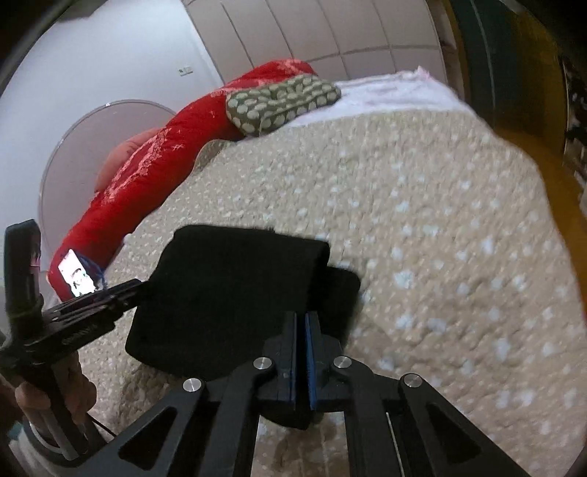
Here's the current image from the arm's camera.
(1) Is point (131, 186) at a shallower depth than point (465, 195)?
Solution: No.
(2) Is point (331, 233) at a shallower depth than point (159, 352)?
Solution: No.
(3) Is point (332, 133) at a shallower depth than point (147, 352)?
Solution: No.
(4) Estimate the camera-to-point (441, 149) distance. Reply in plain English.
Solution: 0.263 metres from the camera.
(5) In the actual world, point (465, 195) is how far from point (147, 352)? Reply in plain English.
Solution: approx 0.367 metres
